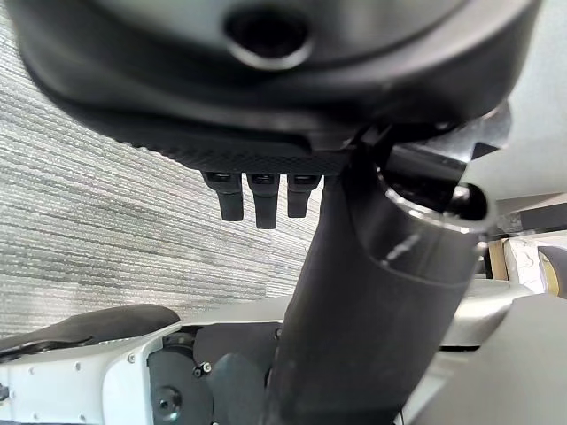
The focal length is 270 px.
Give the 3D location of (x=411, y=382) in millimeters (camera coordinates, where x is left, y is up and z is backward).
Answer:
(-35, -48, -81)

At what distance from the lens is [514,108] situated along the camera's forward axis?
1.826 feet

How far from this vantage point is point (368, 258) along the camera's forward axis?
2.81 inches

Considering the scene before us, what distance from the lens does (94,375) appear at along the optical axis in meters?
0.153

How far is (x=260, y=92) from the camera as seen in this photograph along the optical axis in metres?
0.050

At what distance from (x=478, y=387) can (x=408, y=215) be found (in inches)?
2.14

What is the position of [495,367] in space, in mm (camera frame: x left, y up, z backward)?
(-58, -42, -79)

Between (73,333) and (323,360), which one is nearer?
(323,360)

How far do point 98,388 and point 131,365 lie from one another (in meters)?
0.031

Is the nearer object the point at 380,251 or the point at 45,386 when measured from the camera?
the point at 380,251

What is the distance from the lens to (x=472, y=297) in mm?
126

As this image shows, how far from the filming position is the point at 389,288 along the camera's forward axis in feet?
0.234

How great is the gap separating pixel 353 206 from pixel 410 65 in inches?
1.36

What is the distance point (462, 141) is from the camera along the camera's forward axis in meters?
0.060

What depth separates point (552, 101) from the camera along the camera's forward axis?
1.700 feet

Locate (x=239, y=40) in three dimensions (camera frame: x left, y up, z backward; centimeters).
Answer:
(0.9, 2.9, -4.3)

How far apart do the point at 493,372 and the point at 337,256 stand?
5.6 cm

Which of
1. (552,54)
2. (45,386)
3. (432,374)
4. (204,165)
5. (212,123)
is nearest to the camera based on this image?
(212,123)

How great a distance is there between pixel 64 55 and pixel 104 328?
24.8 centimetres

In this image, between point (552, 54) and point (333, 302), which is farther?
point (552, 54)

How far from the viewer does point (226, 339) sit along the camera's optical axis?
5.45 inches

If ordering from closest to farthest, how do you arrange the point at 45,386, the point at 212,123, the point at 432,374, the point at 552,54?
the point at 212,123 < the point at 432,374 < the point at 45,386 < the point at 552,54

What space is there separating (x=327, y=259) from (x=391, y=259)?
1.9cm
